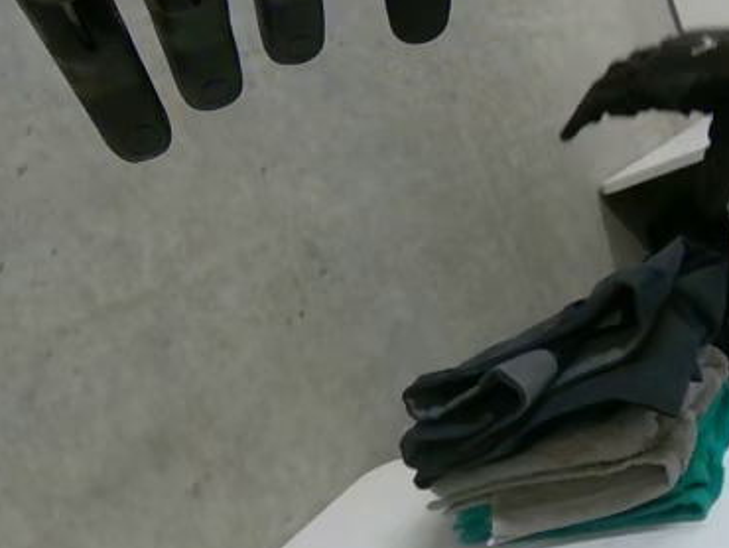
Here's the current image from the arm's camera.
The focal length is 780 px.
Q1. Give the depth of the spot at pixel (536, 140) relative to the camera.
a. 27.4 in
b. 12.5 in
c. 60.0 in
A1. c. 60.0 in

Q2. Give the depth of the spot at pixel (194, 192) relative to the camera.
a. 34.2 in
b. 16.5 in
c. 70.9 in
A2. a. 34.2 in

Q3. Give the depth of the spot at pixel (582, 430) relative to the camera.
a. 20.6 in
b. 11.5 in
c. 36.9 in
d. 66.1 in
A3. a. 20.6 in

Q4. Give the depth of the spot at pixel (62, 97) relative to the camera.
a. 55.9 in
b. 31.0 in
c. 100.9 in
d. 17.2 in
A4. b. 31.0 in

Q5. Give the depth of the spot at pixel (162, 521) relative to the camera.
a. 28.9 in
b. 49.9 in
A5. a. 28.9 in

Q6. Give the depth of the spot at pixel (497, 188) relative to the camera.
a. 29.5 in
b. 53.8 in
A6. b. 53.8 in

